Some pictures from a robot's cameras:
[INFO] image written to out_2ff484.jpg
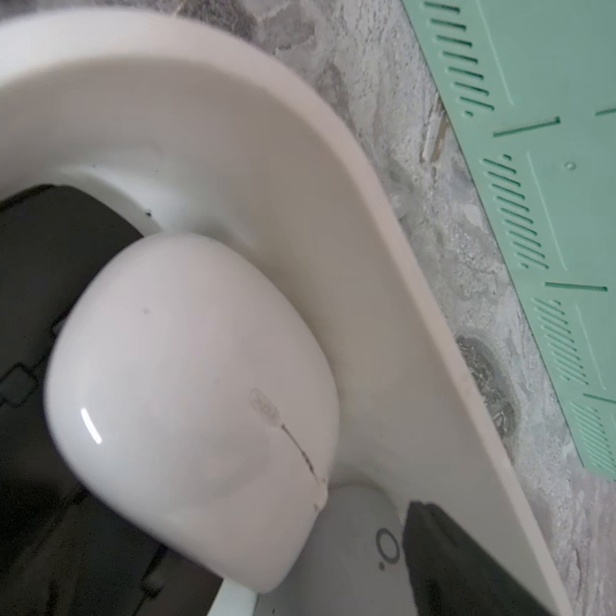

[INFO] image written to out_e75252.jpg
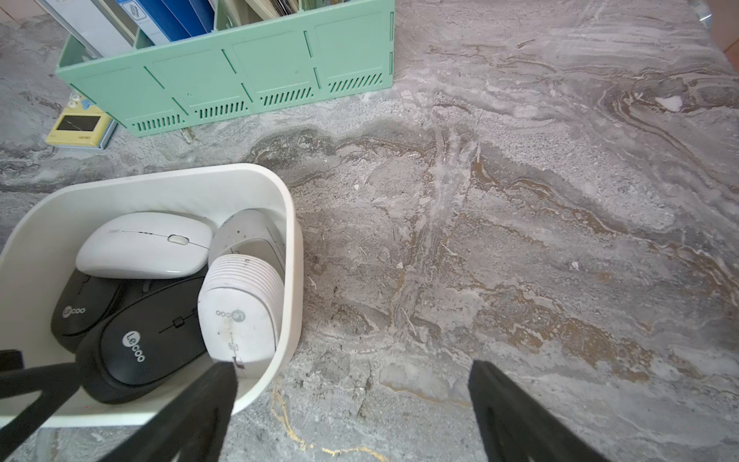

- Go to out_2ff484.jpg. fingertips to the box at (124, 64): 89 millimeters
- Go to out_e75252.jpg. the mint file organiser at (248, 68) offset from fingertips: left: 110 millimeters; up: 105 millimeters; forward: 240 millimeters
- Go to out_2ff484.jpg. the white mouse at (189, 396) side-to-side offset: left: 12 millimeters
